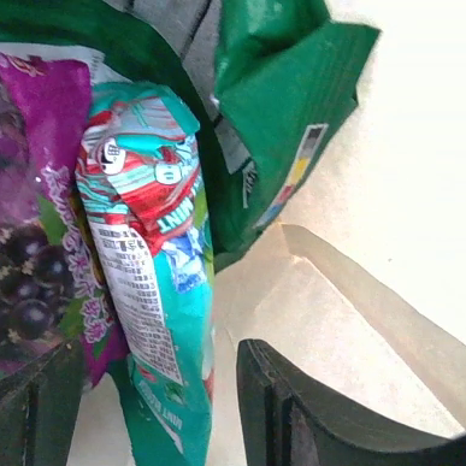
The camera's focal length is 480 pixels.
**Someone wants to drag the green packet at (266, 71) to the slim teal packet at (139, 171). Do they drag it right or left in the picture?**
left

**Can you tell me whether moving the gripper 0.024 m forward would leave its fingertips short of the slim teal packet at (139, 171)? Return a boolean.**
true

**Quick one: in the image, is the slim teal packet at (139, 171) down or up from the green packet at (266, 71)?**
down

